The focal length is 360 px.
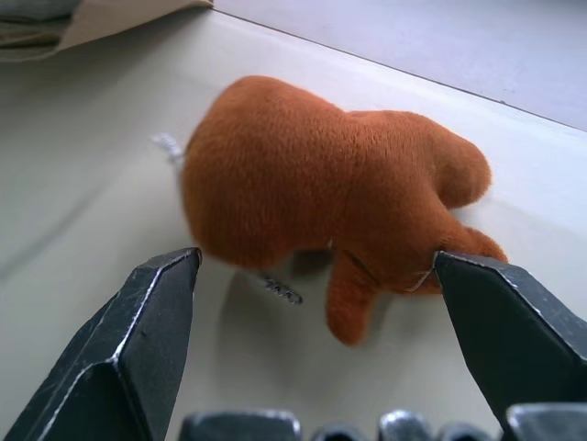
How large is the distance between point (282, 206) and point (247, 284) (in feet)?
0.136

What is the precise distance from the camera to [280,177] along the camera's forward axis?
3.93 inches

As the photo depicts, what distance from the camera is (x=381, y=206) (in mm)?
104

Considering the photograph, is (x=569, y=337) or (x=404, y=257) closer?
(x=569, y=337)

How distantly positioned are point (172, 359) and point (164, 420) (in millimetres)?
12

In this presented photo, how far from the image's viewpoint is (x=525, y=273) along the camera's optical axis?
0.076 metres

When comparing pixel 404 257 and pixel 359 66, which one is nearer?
pixel 404 257

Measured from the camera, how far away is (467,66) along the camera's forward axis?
0.183m

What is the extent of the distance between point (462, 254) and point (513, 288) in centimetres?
2.7

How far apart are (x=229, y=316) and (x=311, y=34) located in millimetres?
155

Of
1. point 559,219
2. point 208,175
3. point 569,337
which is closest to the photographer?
point 569,337

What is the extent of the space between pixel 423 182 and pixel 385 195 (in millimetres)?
12

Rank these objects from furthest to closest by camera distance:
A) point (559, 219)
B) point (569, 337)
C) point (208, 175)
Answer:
point (559, 219)
point (208, 175)
point (569, 337)

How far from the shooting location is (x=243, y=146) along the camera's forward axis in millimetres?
98

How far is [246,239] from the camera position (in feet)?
0.336

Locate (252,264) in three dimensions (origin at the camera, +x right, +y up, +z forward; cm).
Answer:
(-1.1, -1.3, 10.6)

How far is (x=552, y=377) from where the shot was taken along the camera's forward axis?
2.42 inches

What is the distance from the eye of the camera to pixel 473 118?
16.8cm

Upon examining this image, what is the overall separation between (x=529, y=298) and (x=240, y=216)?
0.228 feet

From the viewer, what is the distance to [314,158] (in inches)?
3.98

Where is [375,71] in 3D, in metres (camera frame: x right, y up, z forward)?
(0.044, 0.076, 0.183)

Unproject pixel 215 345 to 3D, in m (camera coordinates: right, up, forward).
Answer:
(-0.025, -0.042, 0.121)

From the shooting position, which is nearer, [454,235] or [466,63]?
[454,235]
